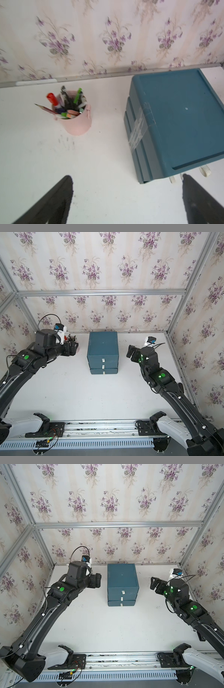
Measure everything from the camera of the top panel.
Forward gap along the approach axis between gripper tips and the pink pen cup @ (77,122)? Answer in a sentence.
Projected onto the approach axis, the distance from the fingertips to the pink pen cup @ (77,122) comes to 24.9 centimeters.
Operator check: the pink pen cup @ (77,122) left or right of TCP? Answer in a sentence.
The pink pen cup @ (77,122) is positioned to the gripper's left.
